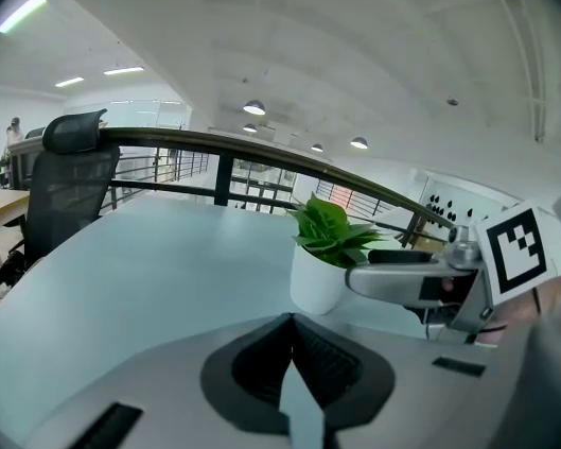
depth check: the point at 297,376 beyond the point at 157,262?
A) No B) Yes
A
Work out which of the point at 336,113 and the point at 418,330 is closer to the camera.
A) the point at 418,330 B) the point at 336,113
A
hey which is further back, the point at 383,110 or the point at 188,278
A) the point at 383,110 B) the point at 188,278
A
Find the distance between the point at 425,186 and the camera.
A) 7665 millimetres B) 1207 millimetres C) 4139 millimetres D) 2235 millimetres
C
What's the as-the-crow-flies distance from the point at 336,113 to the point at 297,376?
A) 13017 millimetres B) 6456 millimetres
B
